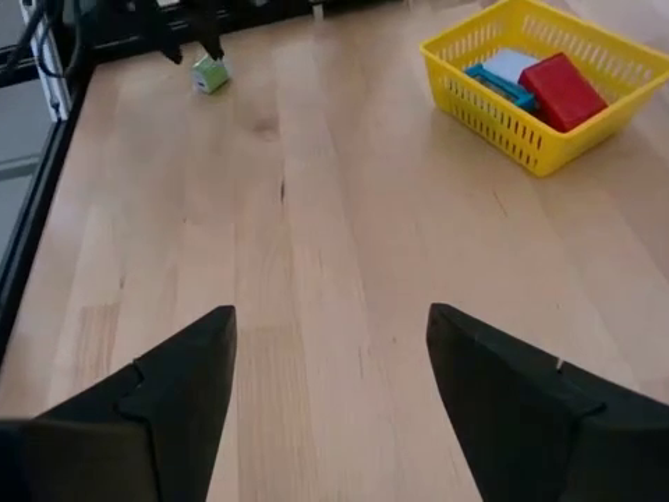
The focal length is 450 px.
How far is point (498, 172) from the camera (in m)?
0.358
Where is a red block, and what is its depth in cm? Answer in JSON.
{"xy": [570, 102], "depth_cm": 34.1}
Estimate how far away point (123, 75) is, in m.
0.557
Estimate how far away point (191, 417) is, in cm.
7.4
